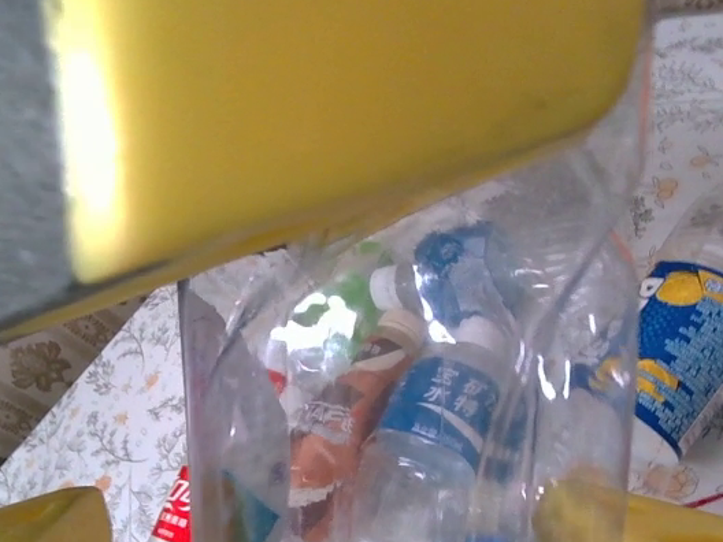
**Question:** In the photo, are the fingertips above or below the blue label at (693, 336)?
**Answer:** In the photo, the fingertips are below the blue label at (693, 336).

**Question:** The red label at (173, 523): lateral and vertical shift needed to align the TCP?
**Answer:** Shift it 8.4 centimeters to the left and 17.8 centimeters down.

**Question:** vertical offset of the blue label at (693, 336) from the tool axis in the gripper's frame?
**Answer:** The up/down offset of the blue label at (693, 336) from the tool axis, in the gripper's own frame, is 3.5 centimeters down.

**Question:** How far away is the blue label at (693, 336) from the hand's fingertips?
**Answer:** Approximately 20.6 centimeters.

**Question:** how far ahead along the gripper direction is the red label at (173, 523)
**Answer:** Roughly 16.1 centimeters.

